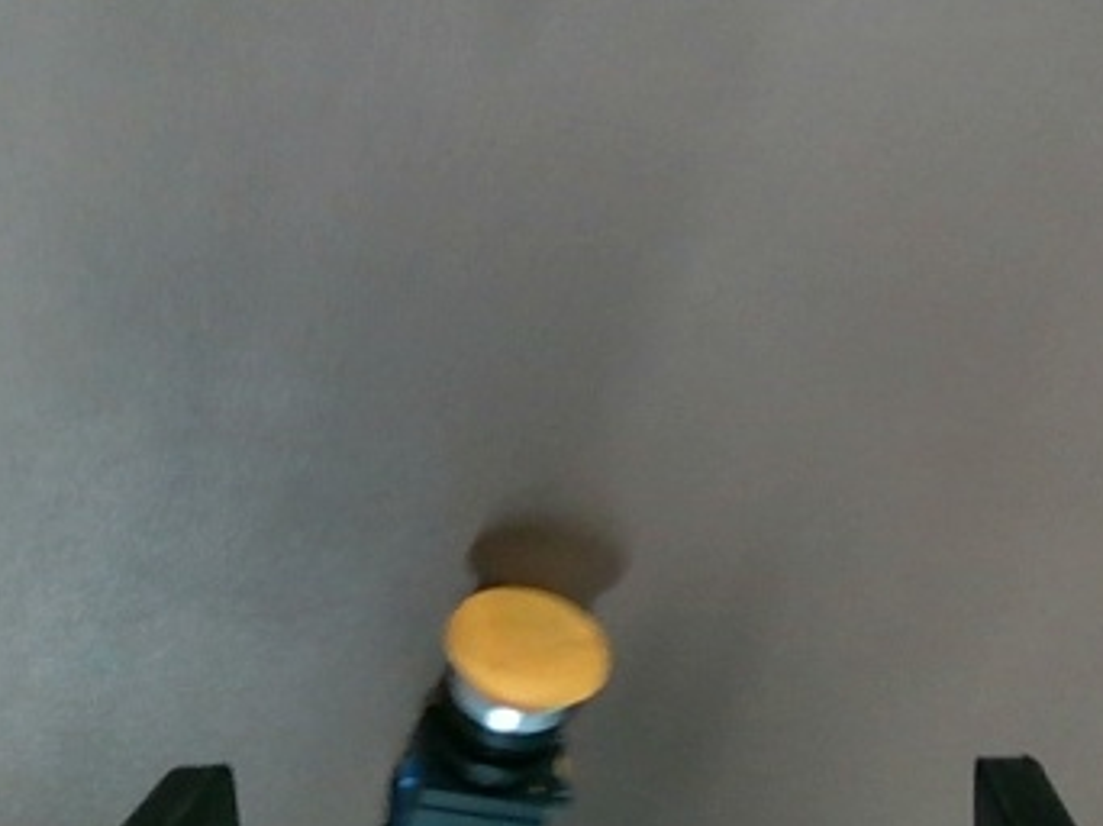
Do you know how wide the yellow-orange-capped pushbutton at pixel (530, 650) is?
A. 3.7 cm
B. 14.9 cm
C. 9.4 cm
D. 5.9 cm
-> A
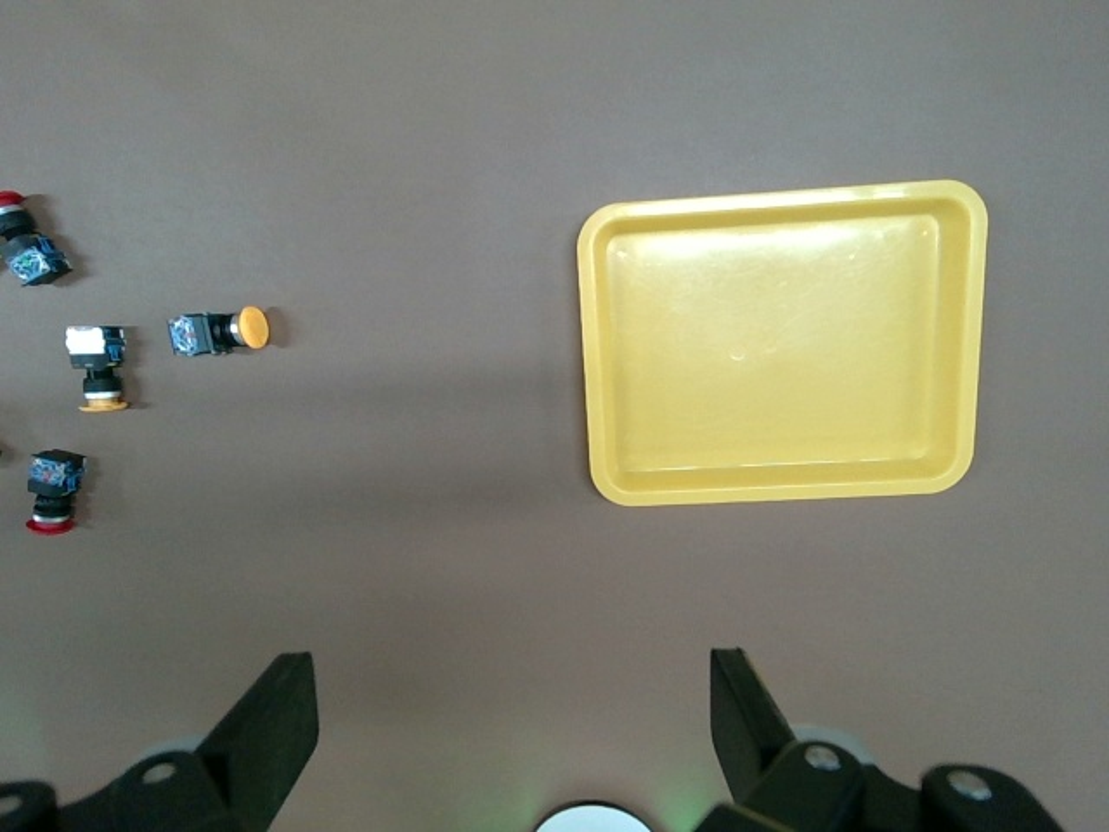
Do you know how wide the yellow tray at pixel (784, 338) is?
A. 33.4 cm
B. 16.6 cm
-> A
